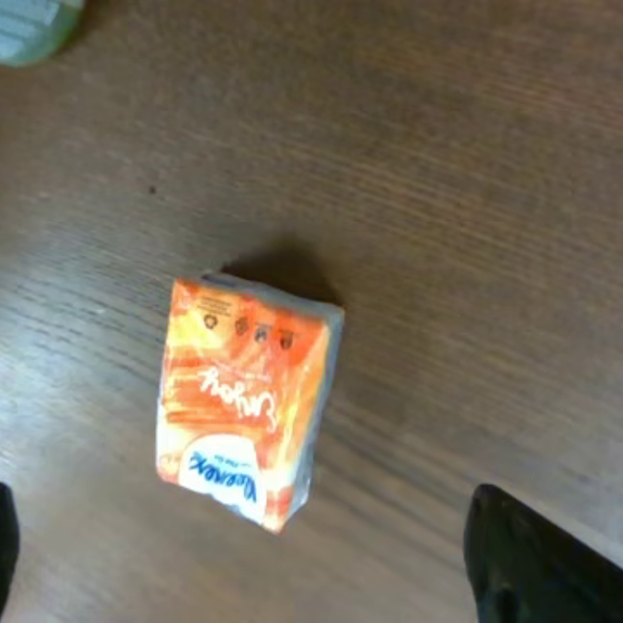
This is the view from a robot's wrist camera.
Suppose the camera faces due south. Is the orange packet at 251,336 on the west or east side of the round green-lidded jar?
west
To have a horizontal scan of the image reach the orange packet at 251,336 only after the round green-lidded jar, should it begin at the right or left edge?
left
Reading the picture as a north-up map, is the orange packet at 251,336 further north than the round green-lidded jar?
no
Suppose the image is rotated 180 degrees. Which of the round green-lidded jar or the orange packet at 251,336 would end up nearer the top edge?
the orange packet
